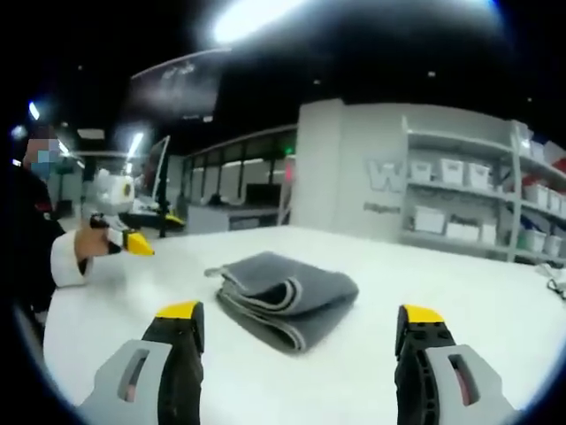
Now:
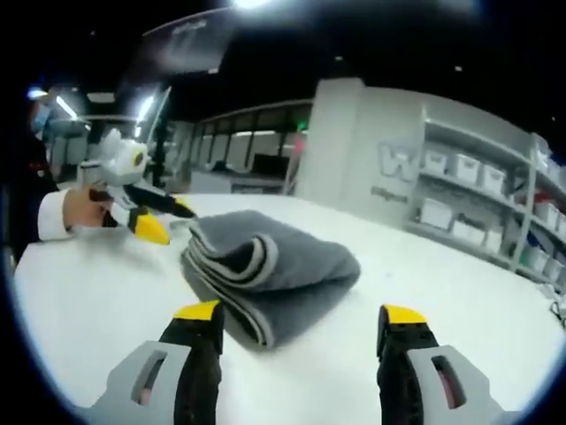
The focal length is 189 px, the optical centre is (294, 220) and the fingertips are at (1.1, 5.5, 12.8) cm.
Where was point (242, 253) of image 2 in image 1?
[277, 290]
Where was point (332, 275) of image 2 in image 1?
[338, 295]
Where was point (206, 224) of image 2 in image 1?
[234, 269]
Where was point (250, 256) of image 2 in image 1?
[283, 292]
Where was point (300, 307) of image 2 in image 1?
[319, 321]
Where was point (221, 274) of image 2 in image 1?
[261, 306]
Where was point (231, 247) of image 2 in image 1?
[263, 286]
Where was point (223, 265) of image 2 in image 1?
[261, 300]
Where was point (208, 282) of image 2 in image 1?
[250, 314]
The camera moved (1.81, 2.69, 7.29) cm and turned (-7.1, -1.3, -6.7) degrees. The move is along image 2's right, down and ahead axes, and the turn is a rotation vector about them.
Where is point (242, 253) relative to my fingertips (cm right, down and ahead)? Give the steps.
Same point in image 1: (277, 290)
Lens distortion: small
Corrected for the turn = (277, 290) rotated by (7.1, 1.3, 6.7) degrees = (275, 262)
Disparity in x = 275 - 242 = 33 px
Pixels from centre = 275 - 294 = -19 px
Depth = (focal length * move right - pixels from centre * move ahead) / disparity = (189 * 1.81 - (-19) * 7.29) / 33 = (342.09 - (-138.51)) / 33 = 480.6 / 33 = 14.6 cm
Right of the camera ~ -4.2 cm
Down from the camera ~ 2.7 cm
From the fingertips = (right, down, depth) - fingertips = (-4.2, 2.7, 14.6) - (1.1, 5.5, 12.8) = (-5.3, -2.8, 1.8) cm
Between the fingers? no
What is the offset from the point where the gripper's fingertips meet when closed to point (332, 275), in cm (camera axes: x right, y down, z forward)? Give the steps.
Same point in image 1: (338, 295)
Lens distortion: small
Corrected for the turn = (338, 295) rotated by (7.1, 1.3, 6.7) degrees = (333, 274)
Disparity in x = 333 - 332 = 1 px, too small to triangulate
Depth ~ 19.6 cm
Right of the camera ~ 4.1 cm
Down from the camera ~ 6.0 cm
From the fingertips = (right, down, depth) - fingertips = (4.1, 6.0, 19.6) - (1.1, 5.5, 12.8) = (3.0, 0.5, 6.8) cm
Between the fingers? no
